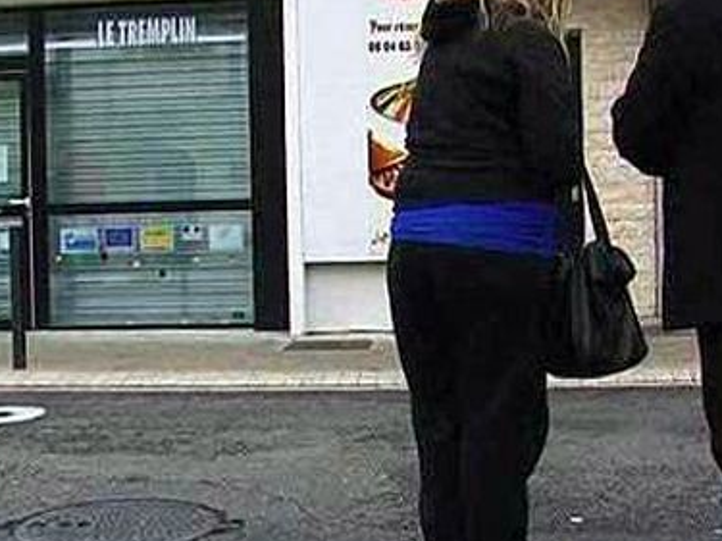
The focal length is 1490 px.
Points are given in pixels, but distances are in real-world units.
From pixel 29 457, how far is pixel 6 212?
20.4ft

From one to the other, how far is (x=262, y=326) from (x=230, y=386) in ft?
9.67

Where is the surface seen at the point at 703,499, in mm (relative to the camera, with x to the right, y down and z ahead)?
(1395, 933, 6053)

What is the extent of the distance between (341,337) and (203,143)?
214 cm

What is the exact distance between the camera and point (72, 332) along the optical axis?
43.1 ft

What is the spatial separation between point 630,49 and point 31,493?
7.59 m

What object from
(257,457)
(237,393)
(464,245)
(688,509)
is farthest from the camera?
(237,393)

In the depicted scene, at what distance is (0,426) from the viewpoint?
27.0 feet

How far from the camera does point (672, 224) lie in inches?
168

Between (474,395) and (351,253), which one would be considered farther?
(351,253)

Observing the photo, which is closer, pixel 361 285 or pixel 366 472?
pixel 366 472

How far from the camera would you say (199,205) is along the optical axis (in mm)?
12979

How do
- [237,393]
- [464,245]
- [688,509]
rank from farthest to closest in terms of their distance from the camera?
[237,393]
[688,509]
[464,245]

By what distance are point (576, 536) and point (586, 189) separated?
5.21ft

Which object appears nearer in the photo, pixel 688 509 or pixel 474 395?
pixel 474 395

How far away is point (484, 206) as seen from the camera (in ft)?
14.5

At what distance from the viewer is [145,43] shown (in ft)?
42.5

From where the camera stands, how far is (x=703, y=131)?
4.16 meters

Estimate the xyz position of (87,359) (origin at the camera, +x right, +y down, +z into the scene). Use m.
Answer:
(-2.07, 0.67, 11.37)

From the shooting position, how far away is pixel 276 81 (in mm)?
12568

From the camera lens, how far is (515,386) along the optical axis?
14.6 feet

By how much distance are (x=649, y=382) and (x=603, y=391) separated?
0.48m

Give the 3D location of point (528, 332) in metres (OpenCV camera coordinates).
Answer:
(0.50, 0.18, 4.44)
